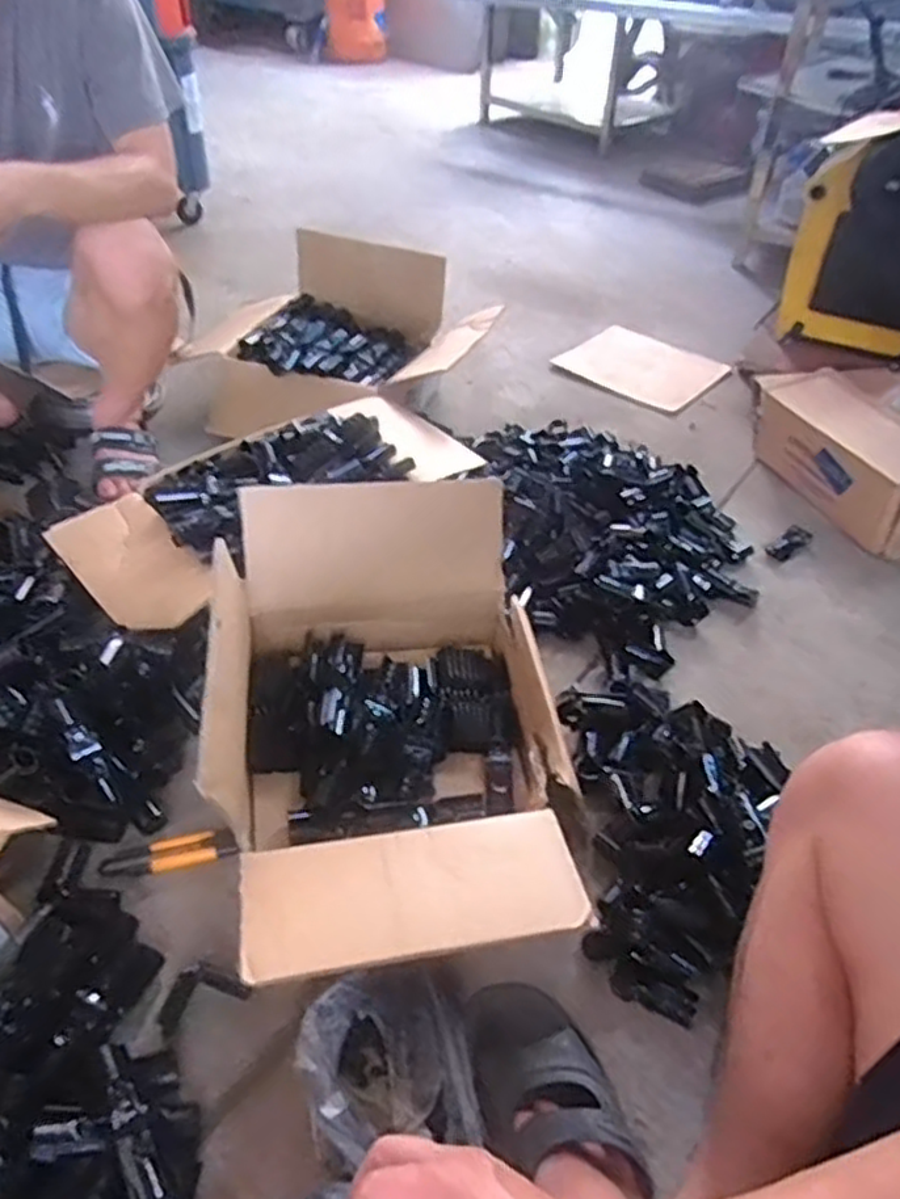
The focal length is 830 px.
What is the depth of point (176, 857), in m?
0.866
